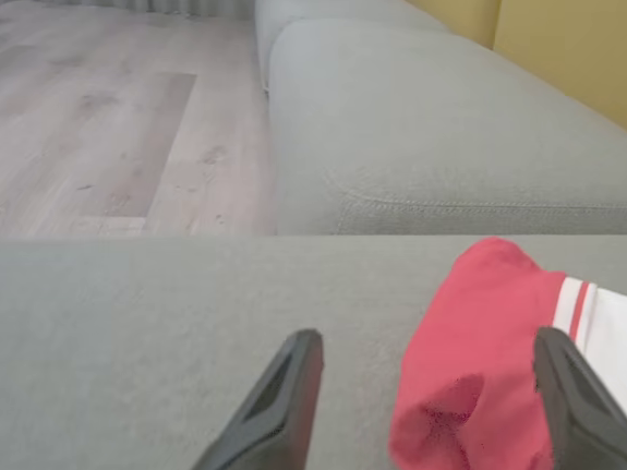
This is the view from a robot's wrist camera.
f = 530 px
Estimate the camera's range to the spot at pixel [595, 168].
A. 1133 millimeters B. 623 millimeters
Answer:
B.
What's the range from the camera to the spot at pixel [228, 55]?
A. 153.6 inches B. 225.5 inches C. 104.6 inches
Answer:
C.
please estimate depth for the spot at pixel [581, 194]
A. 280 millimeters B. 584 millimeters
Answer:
B.
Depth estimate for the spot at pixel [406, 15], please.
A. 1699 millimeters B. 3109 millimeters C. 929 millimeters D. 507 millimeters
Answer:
A.
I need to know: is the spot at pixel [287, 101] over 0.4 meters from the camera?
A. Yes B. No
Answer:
A.
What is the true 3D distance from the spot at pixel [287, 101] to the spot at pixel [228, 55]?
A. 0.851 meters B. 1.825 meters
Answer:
B.
